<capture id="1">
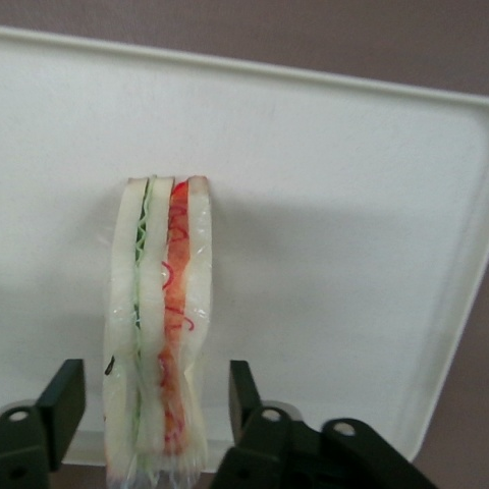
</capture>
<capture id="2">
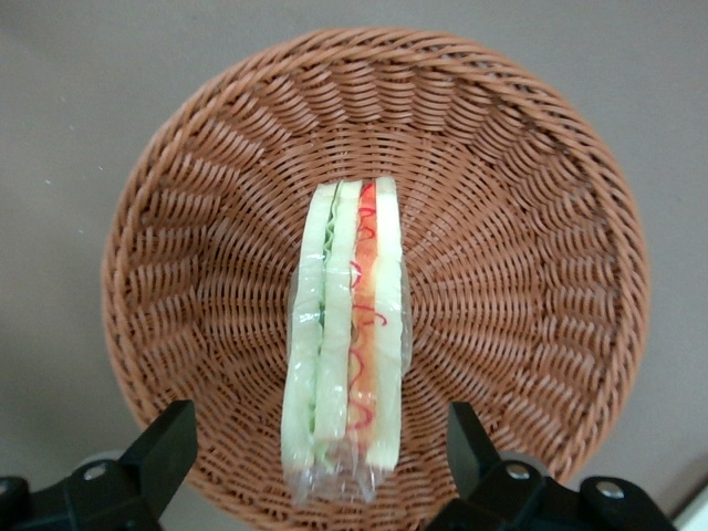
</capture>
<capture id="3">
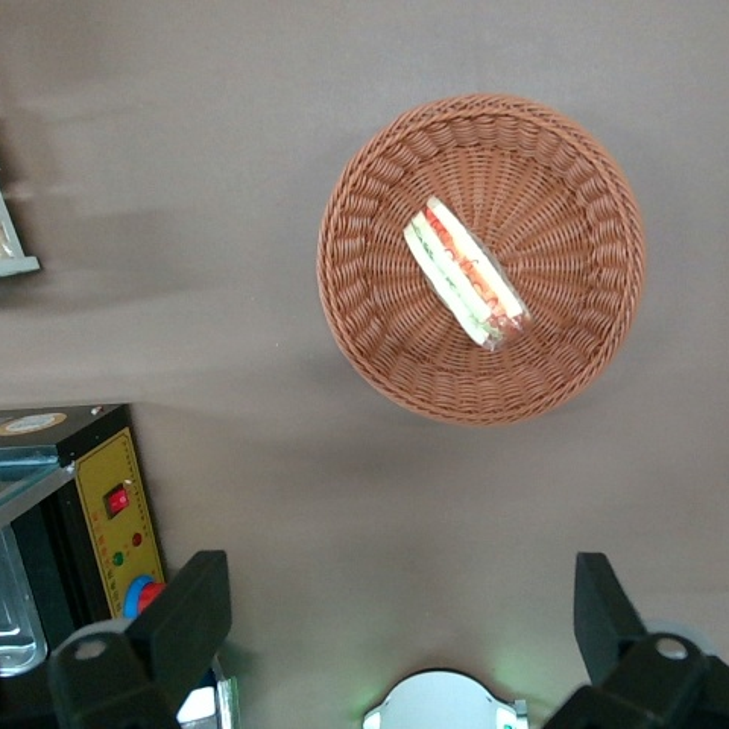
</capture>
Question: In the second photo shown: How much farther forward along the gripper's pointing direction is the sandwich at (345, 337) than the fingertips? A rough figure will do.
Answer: 2 cm.

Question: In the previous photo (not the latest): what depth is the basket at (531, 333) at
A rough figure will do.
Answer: 27 cm.

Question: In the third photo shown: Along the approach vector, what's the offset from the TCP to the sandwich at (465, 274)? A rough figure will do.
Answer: 35 cm.

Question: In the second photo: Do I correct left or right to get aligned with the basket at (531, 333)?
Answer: Right.

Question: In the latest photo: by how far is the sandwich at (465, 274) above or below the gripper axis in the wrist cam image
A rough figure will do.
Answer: Up by 8 cm.

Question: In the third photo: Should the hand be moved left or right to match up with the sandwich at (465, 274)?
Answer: Right.

